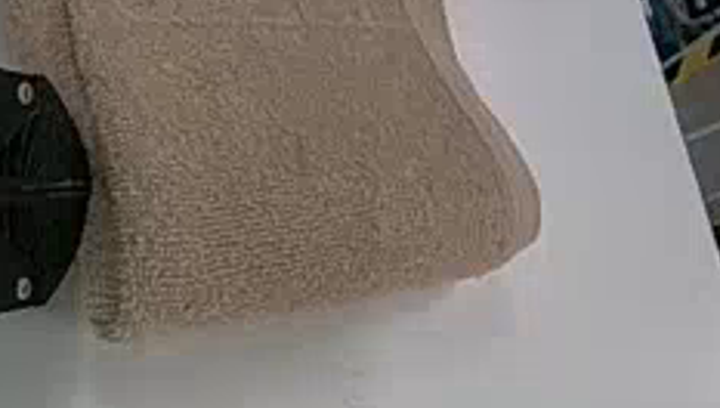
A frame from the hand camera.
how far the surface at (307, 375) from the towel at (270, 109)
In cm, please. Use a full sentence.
The segment joining the surface at (307, 375) and the towel at (270, 109) has a length of 9.6 centimeters.
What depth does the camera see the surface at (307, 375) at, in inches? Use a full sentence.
The distance from the camera to the surface at (307, 375) is 9.3 inches.
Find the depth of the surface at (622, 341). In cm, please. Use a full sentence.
The surface at (622, 341) has a depth from the camera of 35.0 centimeters.
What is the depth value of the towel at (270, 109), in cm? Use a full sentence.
In camera coordinates, the towel at (270, 109) has a depth of 24.1 centimeters.
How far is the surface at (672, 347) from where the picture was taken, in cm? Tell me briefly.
The surface at (672, 347) is at a depth of 37.2 centimeters.
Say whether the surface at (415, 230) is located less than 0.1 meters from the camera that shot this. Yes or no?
No
